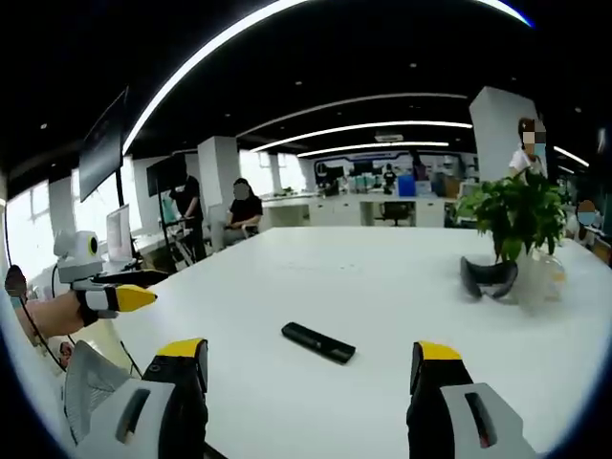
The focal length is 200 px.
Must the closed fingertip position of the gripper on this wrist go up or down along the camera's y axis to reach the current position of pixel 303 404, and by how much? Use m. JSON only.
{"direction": "down", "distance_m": 0.172}

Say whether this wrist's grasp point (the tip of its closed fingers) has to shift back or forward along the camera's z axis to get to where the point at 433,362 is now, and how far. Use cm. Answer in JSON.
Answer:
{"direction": "back", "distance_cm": 5.7}

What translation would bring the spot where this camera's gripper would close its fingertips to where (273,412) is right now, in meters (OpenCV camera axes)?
(-0.057, 0.181, 0.080)

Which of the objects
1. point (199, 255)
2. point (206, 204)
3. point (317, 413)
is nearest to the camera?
point (317, 413)

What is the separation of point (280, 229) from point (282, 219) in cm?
190.9

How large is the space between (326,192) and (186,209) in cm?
208.6

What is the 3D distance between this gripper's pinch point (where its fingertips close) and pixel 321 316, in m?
0.32

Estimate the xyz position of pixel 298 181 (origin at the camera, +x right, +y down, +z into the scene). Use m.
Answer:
(-0.195, -1.509, 4.717)

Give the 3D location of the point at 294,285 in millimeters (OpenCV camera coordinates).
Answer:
(-37, 121, 576)

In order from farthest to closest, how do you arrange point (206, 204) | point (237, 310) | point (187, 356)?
1. point (206, 204)
2. point (237, 310)
3. point (187, 356)

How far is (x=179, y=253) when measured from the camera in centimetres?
194.3

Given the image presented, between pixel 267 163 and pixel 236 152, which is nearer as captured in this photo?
pixel 236 152

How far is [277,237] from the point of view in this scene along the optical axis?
1134 millimetres

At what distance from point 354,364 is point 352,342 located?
0.05m

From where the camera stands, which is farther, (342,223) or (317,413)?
(342,223)

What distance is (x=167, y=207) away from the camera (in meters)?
1.71

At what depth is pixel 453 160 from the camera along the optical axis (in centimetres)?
331.4

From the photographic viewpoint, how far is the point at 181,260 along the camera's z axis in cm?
200.7

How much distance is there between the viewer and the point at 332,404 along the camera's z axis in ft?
0.71

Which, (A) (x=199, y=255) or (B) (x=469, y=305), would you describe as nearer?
(B) (x=469, y=305)

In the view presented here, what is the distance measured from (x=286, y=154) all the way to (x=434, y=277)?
4767 mm

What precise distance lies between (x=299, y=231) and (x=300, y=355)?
0.91 meters

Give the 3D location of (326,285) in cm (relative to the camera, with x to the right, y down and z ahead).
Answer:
(5.5, 11.6, 55.4)

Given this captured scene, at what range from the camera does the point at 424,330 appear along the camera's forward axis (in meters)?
0.32

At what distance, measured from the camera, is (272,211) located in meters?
3.11

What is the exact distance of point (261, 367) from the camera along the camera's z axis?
29.6 cm

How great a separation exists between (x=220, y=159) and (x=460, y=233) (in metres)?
3.12
